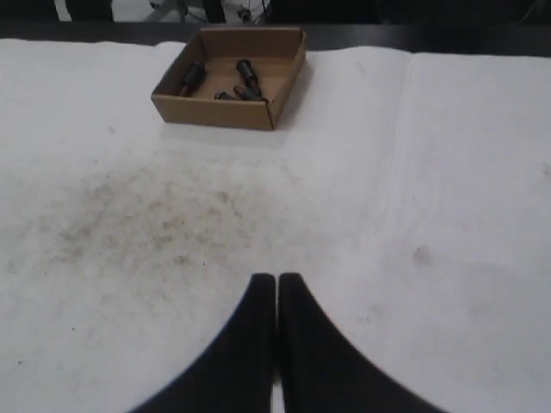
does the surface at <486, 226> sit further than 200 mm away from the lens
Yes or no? yes
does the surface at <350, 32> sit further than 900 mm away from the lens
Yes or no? no
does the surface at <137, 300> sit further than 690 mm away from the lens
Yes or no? no
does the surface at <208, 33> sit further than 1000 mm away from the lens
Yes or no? no
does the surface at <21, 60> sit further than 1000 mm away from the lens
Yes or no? no
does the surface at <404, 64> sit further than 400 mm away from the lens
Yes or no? yes
